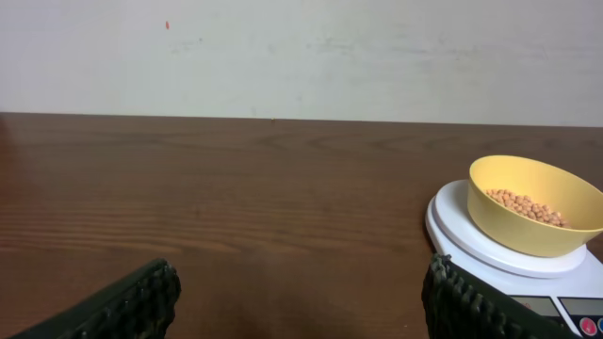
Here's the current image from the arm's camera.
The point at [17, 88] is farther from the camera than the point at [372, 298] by 28 cm.
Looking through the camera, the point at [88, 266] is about 29 cm away.
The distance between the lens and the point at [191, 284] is 28 cm.
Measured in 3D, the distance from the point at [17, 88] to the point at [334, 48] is 59 cm.
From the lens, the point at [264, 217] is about 36 cm away.
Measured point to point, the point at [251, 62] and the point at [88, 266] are 41 cm apart.
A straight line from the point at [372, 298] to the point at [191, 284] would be 17 cm long.
